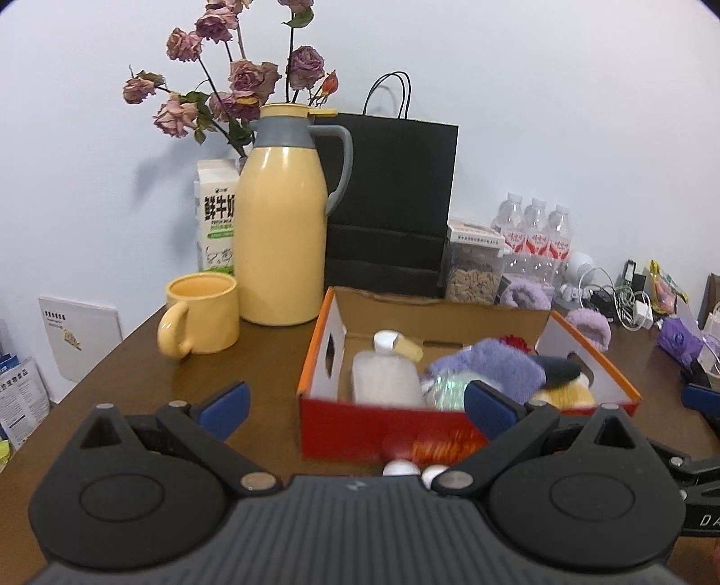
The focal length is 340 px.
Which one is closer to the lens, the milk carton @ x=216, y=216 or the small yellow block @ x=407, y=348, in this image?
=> the small yellow block
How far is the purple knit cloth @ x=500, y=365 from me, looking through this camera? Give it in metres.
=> 0.300 metres
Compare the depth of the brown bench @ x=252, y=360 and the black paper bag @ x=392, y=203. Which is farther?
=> the black paper bag
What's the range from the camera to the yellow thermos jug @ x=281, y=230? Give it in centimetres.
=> 42.5 centimetres
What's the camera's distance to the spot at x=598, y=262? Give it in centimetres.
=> 68.7 centimetres
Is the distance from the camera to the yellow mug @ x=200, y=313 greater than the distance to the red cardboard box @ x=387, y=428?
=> yes
